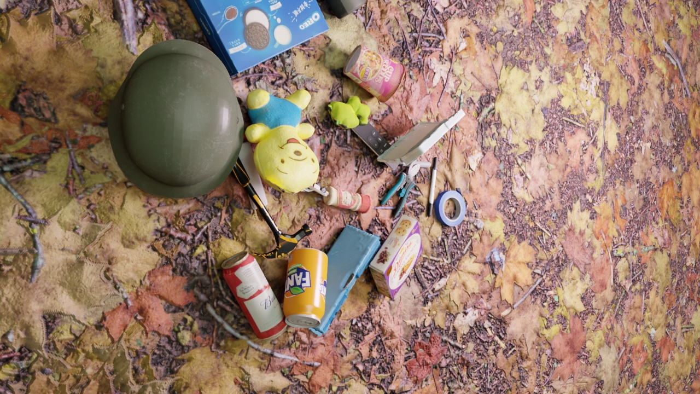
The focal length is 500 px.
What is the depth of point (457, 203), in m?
1.267
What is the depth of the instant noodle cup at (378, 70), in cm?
109.9
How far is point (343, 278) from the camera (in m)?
1.018
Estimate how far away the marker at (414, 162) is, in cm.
119.8
